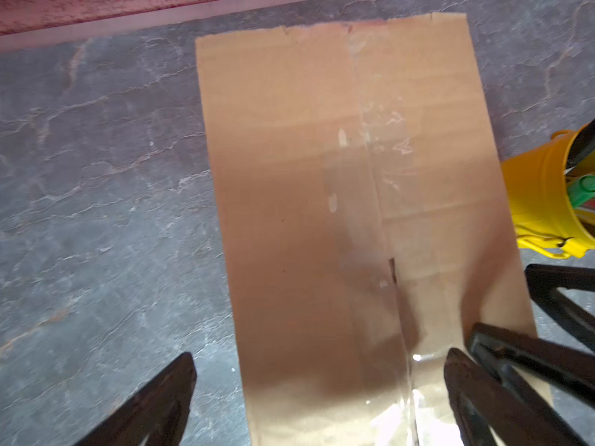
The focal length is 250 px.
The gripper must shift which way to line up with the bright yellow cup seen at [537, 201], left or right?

Right

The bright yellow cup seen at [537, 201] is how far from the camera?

20.3 centimetres

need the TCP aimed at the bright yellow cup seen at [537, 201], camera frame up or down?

Up

